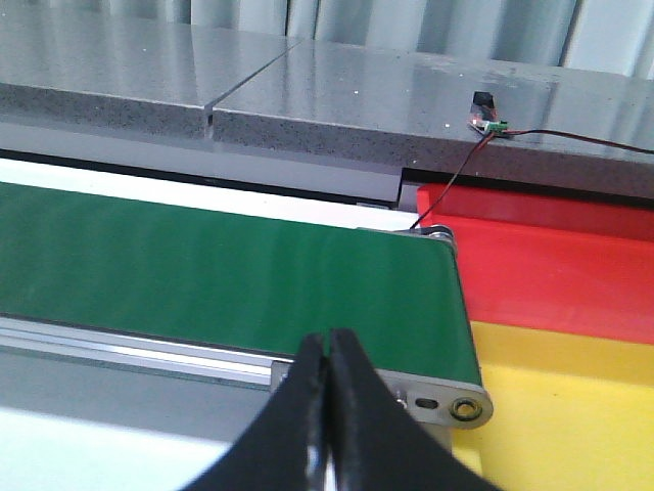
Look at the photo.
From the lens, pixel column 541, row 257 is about 0.516 m away.
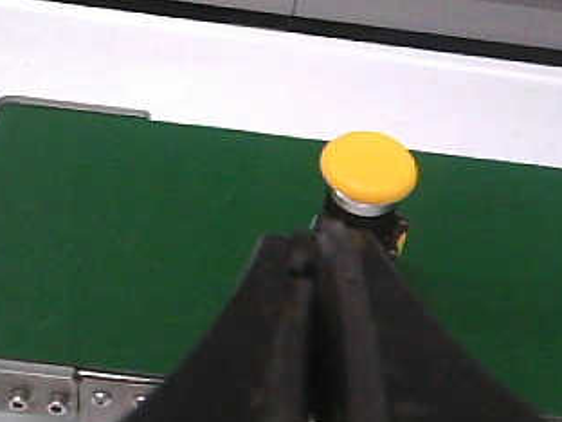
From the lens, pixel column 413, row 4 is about 0.624 m away.
